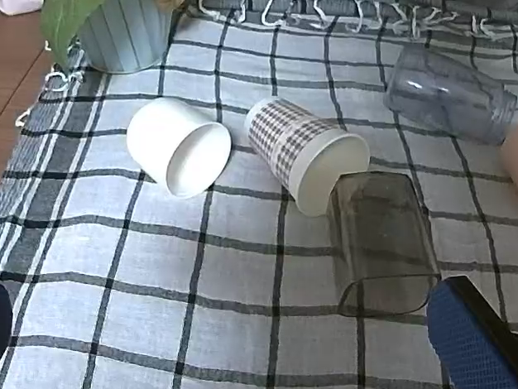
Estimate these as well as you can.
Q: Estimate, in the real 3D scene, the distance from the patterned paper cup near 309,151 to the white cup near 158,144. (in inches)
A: Approximately 4.4 inches.
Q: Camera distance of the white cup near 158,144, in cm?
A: Roughly 37.6 centimeters.
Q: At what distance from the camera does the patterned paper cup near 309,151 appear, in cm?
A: It's about 35.5 centimeters away.
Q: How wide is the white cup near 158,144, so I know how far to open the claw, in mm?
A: Around 61 millimeters across.
